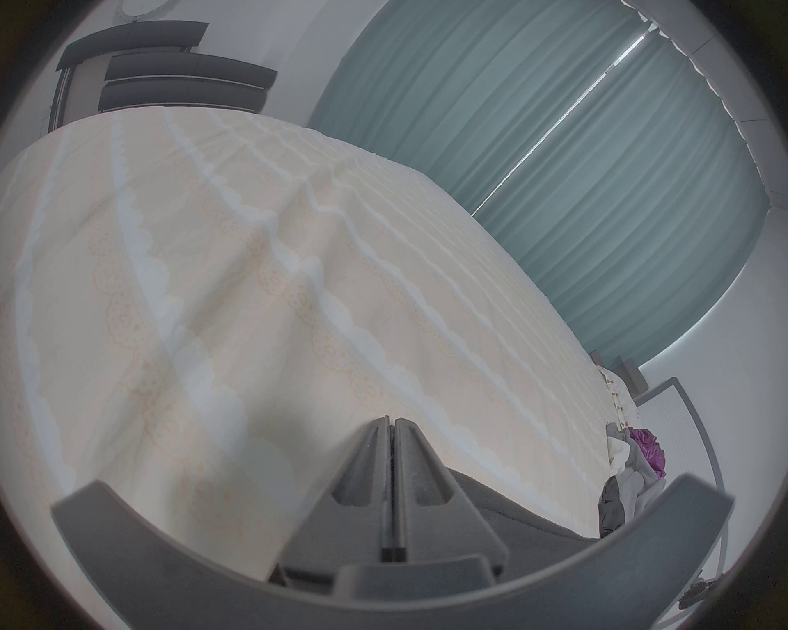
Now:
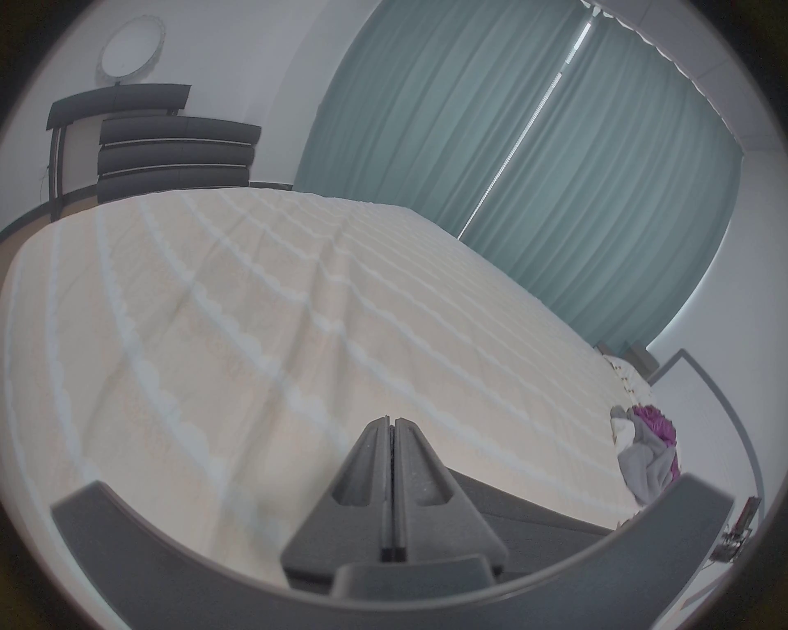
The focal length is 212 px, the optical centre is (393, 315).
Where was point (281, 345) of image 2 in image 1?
[205, 283]
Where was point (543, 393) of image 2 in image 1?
[558, 400]
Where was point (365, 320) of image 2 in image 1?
[358, 268]
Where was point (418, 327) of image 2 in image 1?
[430, 294]
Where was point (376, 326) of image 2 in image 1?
[373, 280]
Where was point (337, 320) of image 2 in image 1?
[313, 259]
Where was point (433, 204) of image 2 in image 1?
[449, 177]
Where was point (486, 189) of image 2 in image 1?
[509, 171]
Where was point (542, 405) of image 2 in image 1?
[558, 415]
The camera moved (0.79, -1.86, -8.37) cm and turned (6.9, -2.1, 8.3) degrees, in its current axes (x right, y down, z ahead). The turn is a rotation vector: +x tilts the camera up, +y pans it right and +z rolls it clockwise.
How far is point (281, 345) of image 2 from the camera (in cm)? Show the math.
Match in image 1: (205, 283)
Lens distortion: too large to triangulate
Depth ~ 16.9 cm
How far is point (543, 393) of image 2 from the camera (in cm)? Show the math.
Match in image 1: (558, 400)
Lens distortion: too large to triangulate
Depth ~ 31.2 cm
